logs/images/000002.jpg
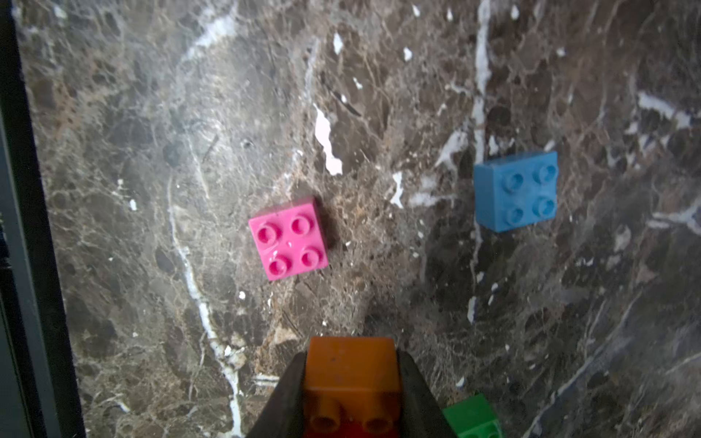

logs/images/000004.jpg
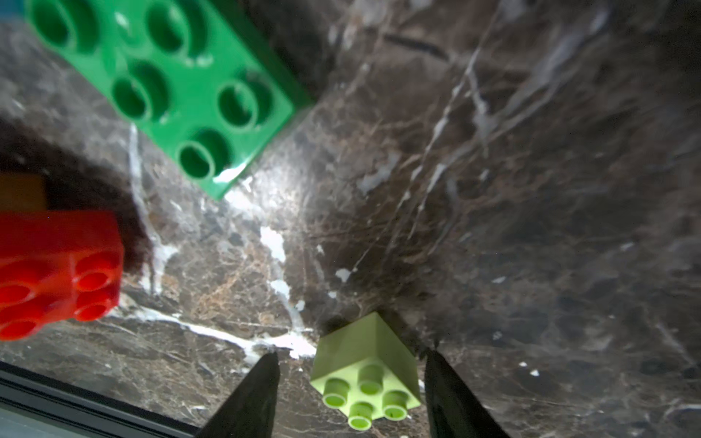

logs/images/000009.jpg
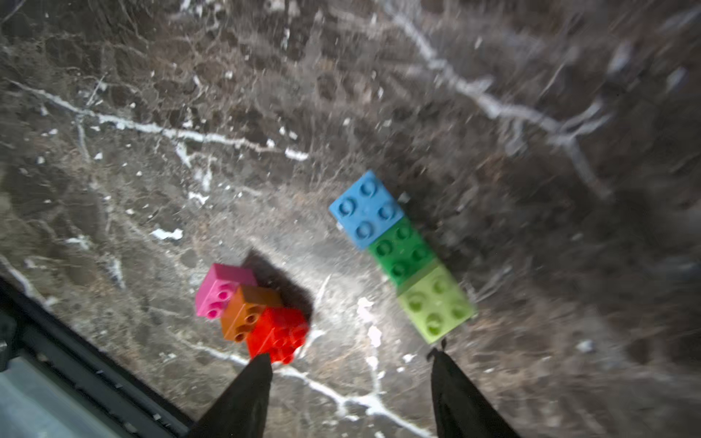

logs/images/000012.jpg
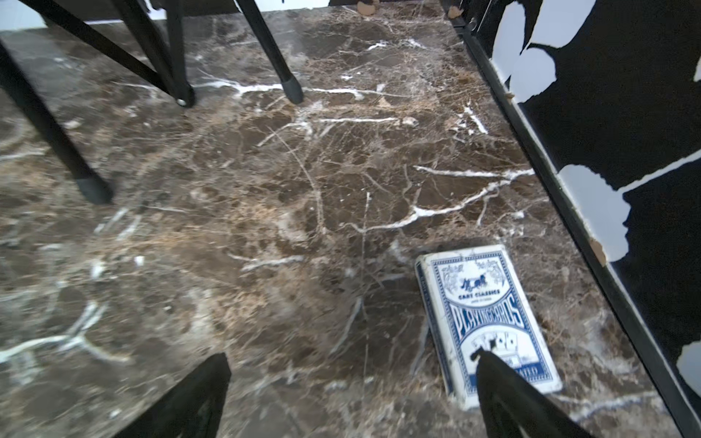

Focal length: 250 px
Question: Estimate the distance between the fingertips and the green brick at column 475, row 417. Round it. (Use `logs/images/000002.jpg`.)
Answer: The green brick at column 475, row 417 lies roughly 14cm from the fingertips.

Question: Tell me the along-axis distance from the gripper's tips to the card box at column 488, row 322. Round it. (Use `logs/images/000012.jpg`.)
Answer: The remaining forward travel before the fingers are even with the card box at column 488, row 322 is 6cm.

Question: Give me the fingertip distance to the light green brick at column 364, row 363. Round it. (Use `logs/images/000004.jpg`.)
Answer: Measured from the fingertips, the light green brick at column 364, row 363 is 1cm away.

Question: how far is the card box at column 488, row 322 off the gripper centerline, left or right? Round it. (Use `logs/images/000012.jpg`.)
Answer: The left/right gap between the gripper fingers and the card box at column 488, row 322 measures 10cm right.

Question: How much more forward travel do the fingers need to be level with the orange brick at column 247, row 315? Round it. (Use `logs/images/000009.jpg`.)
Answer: Ignoring sideways offset, the orange brick at column 247, row 315 is ahead of the fingertips along the tool axis by 6cm.

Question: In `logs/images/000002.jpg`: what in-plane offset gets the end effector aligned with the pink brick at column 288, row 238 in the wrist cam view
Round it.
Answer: The in-plane displacement between the gripper axis and the pink brick at column 288, row 238 amounts to 3cm left and 3cm up.

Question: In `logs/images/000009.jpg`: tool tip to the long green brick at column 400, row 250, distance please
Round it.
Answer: The separation between the fingertips and the long green brick at column 400, row 250 measures 8cm.

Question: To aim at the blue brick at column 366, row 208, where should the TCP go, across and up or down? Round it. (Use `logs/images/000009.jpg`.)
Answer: Lining the jaws up with the blue brick at column 366, row 208 requires a translation of 1cm right and 3cm up.

